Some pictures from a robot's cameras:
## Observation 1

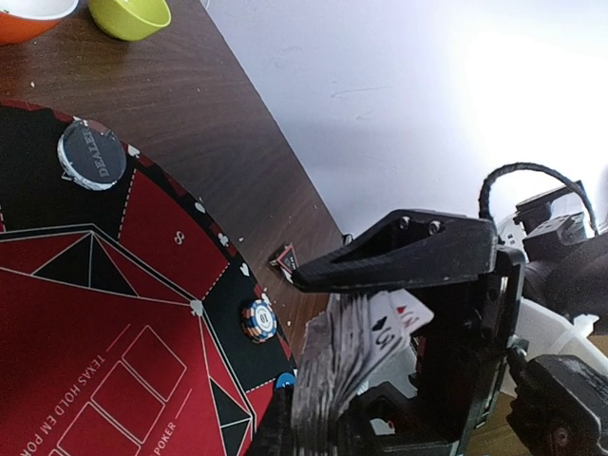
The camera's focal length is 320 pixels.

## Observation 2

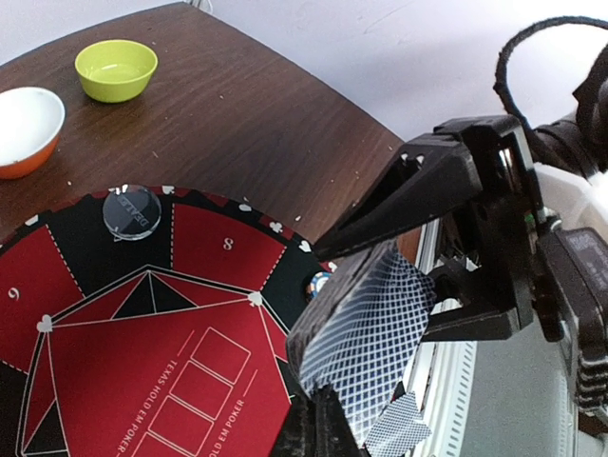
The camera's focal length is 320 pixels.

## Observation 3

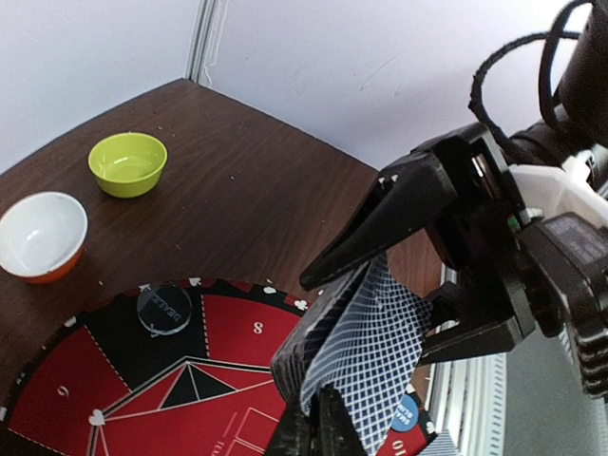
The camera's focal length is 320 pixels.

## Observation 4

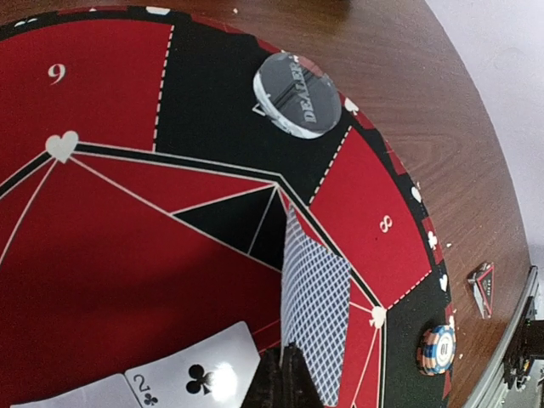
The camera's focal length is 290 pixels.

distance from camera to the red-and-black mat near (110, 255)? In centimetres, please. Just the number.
10.6
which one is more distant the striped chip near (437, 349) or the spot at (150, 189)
striped chip near (437, 349)
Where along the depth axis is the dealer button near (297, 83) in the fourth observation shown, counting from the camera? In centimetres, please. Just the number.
16.9
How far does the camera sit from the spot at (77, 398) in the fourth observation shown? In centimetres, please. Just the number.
8.1
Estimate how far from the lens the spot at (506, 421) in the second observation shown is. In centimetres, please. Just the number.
38.2
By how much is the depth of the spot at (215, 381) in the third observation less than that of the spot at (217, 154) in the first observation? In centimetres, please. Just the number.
10.4
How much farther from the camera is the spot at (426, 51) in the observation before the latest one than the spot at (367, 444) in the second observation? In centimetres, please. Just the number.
25.9
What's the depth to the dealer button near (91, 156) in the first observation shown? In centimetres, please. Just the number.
19.9
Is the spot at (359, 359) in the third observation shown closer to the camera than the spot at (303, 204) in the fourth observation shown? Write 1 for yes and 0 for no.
1
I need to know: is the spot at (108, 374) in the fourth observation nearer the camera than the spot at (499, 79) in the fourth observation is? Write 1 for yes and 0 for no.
1
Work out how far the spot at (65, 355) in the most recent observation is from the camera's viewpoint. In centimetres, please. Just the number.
8.5
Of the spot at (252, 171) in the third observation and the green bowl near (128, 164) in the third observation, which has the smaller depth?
green bowl near (128, 164) in the third observation
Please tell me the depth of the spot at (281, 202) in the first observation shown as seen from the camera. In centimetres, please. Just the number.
50.9
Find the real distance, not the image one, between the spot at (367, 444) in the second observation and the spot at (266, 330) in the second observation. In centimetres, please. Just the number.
15.9
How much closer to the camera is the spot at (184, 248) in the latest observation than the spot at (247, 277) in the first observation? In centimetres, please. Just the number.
21.8
